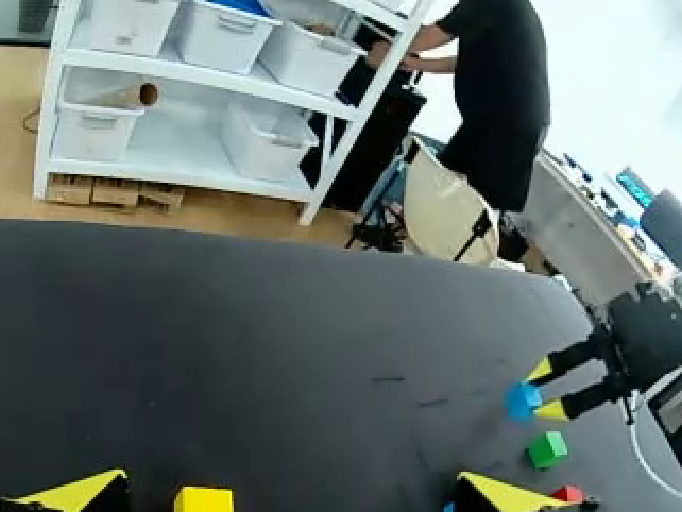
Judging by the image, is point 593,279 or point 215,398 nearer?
point 215,398

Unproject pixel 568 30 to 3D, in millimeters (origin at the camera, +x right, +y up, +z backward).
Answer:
(1562, 1562, -2483)

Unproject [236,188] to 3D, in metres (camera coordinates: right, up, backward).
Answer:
(-0.401, 0.272, -1.707)

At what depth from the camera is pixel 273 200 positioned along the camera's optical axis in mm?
2024

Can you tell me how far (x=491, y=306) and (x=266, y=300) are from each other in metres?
0.365

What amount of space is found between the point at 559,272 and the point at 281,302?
3.406 meters

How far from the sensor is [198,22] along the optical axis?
3.972 ft

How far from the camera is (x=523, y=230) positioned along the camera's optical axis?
11.870 ft

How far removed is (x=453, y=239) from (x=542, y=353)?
2.664 ft

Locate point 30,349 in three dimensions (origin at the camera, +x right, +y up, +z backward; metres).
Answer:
(-0.216, -0.060, -0.253)

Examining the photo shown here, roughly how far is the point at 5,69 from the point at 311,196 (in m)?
1.999

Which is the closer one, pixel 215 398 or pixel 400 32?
pixel 215 398

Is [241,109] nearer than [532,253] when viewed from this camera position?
Yes

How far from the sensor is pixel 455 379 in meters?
0.461

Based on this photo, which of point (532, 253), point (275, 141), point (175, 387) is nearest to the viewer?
point (175, 387)

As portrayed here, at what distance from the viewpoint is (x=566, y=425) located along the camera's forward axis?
505 millimetres

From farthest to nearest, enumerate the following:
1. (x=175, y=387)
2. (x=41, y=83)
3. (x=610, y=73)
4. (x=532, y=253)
(x=532, y=253) > (x=610, y=73) > (x=41, y=83) > (x=175, y=387)

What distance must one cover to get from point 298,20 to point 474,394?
1786mm

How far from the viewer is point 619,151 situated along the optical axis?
3235 mm

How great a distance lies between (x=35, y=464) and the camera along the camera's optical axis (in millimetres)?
200

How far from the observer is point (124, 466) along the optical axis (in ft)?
0.761

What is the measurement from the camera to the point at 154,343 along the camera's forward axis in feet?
1.028

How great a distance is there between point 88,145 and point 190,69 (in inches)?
17.21
